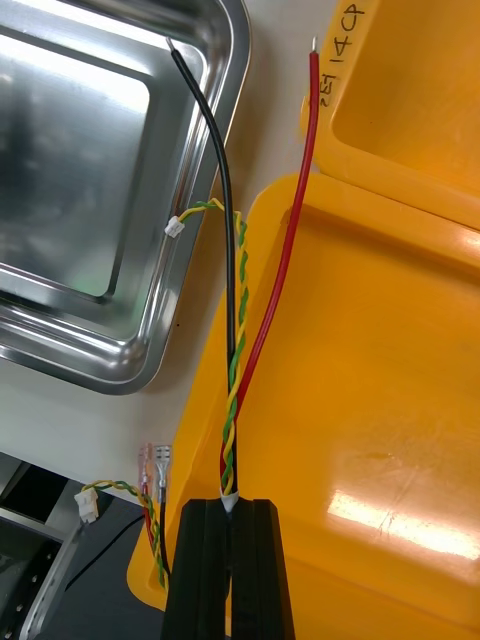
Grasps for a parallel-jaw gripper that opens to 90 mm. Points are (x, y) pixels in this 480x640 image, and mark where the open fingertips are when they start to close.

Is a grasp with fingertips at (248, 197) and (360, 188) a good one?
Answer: No

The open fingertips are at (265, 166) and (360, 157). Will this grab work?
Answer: No

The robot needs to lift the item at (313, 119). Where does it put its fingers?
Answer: [[278, 107], [341, 107]]

